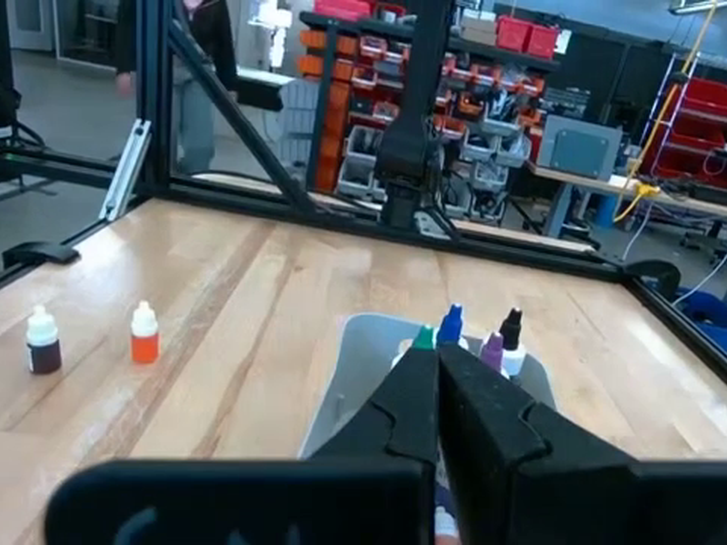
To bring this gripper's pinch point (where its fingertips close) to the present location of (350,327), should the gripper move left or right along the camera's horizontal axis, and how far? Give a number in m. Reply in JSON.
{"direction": "left", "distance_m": 0.024}

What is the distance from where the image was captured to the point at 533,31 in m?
2.03

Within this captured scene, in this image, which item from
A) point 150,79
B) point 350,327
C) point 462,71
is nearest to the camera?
point 350,327

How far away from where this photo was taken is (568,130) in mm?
2128

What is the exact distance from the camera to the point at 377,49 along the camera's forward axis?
6.982ft

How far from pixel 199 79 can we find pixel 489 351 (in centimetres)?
56.7

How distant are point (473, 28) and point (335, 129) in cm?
77.4

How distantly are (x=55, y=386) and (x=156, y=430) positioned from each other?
0.272 feet

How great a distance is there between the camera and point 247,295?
506 mm

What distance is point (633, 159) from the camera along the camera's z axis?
230.5 cm

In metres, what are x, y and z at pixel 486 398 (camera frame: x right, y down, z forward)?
(0.019, 0.020, 0.075)

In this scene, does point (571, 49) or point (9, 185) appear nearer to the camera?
point (9, 185)

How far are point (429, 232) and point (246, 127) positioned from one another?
296mm

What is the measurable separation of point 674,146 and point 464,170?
2.25 meters

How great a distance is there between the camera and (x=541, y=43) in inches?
80.23

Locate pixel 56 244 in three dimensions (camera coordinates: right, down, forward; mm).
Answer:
(-315, -29, 517)

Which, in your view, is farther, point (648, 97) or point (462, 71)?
point (648, 97)

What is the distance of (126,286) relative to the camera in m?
0.48

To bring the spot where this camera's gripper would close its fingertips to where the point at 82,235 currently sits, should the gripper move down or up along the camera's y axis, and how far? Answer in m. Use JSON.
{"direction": "up", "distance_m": 0.061}

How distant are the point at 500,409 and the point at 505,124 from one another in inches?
87.09

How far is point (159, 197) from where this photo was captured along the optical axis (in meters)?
0.71

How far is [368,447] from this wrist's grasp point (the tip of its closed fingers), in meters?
0.05

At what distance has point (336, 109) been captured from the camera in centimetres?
237.9

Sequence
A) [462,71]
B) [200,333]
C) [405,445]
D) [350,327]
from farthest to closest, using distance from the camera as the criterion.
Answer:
[462,71], [200,333], [350,327], [405,445]

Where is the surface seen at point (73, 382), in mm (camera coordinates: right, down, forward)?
(-202, 77, 351)

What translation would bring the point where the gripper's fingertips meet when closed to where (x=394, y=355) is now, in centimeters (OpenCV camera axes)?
(0.6, 3.9, 23.6)

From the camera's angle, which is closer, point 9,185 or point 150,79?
point 150,79
